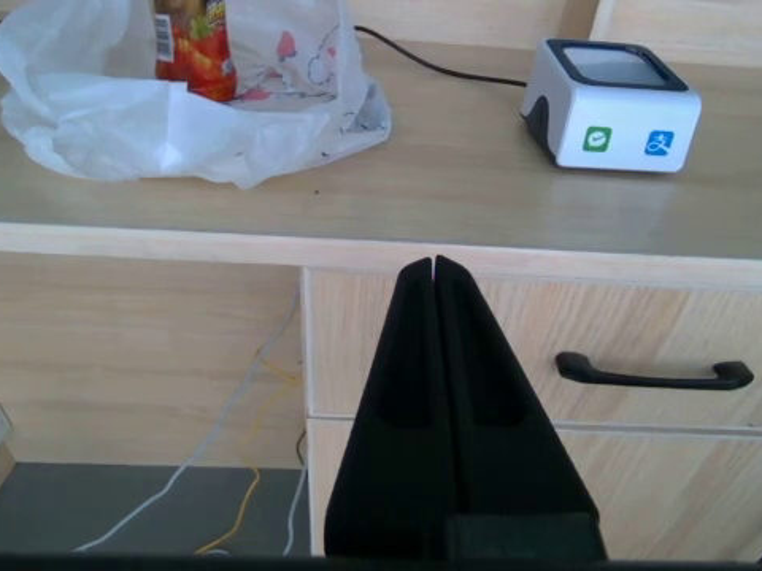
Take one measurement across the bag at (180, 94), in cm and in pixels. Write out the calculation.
Real span ≈ 25.0 cm
Edges: (7, 94), (383, 94)
Apparent span = 383 - 7 = 376 px
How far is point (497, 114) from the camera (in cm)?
42.1
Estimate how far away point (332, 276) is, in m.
0.308
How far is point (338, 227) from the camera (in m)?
0.292
